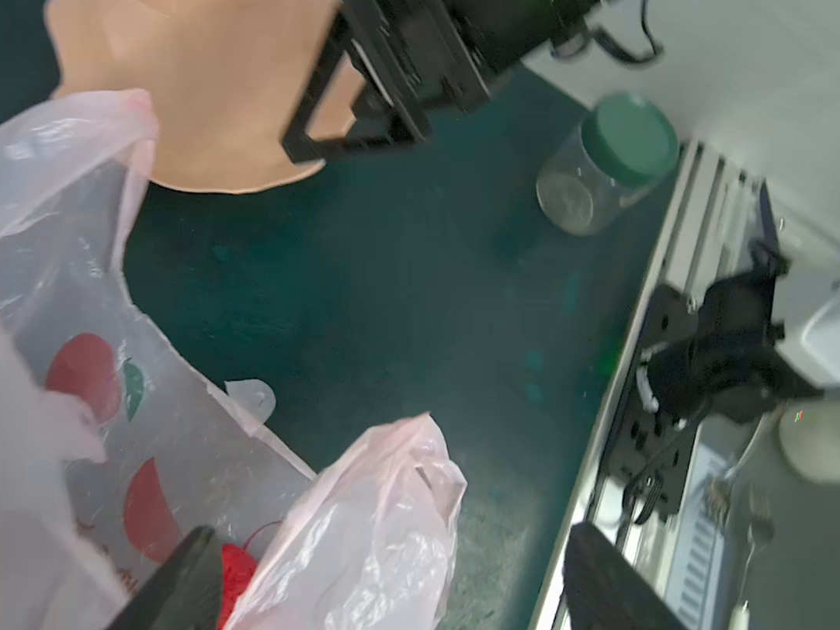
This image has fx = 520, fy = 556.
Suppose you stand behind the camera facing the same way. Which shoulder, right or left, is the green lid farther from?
Left.
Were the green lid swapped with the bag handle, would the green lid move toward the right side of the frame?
No.
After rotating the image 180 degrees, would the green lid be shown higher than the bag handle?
No.
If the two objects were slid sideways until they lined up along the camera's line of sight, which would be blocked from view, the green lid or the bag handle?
The green lid.
